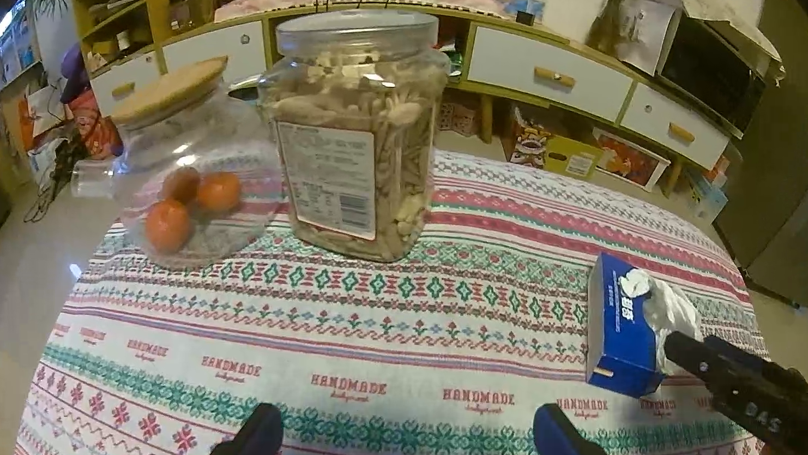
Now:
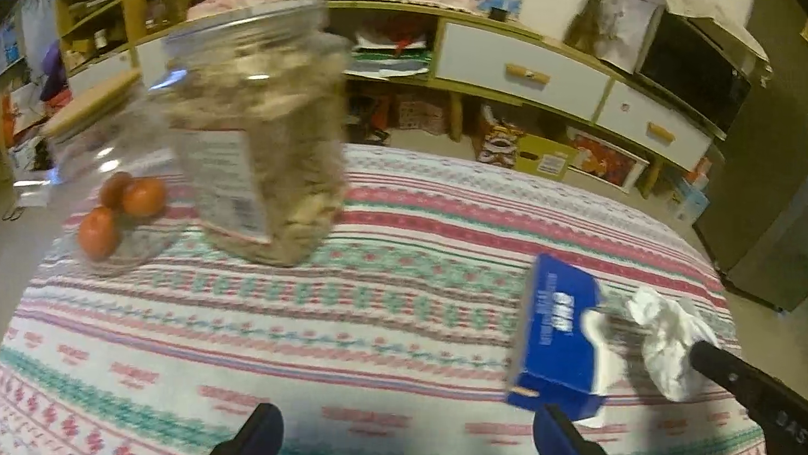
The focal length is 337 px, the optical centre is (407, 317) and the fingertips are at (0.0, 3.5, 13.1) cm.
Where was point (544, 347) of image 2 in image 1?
[617, 333]
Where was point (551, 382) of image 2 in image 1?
[624, 363]
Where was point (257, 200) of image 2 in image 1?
[372, 198]
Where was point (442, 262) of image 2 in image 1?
[523, 260]
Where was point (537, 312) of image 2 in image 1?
[609, 304]
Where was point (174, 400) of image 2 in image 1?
[279, 390]
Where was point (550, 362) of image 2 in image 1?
[622, 346]
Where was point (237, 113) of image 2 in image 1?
[366, 115]
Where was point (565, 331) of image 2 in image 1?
[631, 320]
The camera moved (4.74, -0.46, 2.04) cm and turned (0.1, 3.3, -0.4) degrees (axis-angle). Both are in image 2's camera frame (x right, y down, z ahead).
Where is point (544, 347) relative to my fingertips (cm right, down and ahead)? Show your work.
In image 1: (617, 333)
Lens distortion: too large to triangulate
Depth by eye ≈ 16.8 cm
Right of the camera ≈ 7.3 cm
Down from the camera ≈ 1.6 cm
Offset = (right, down, depth) - fingertips = (7.3, 1.6, 16.8) - (0.0, 3.5, 13.1) = (7.3, -1.9, 3.7) cm
Between the fingers? no
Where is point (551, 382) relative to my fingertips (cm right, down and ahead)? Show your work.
In image 1: (624, 363)
Lens distortion: too large to triangulate
Depth by eye ≈ 15.9 cm
Right of the camera ≈ 7.4 cm
Down from the camera ≈ 3.3 cm
Offset = (right, down, depth) - fingertips = (7.4, 3.3, 15.9) - (0.0, 3.5, 13.1) = (7.4, -0.2, 2.8) cm
Between the fingers? no
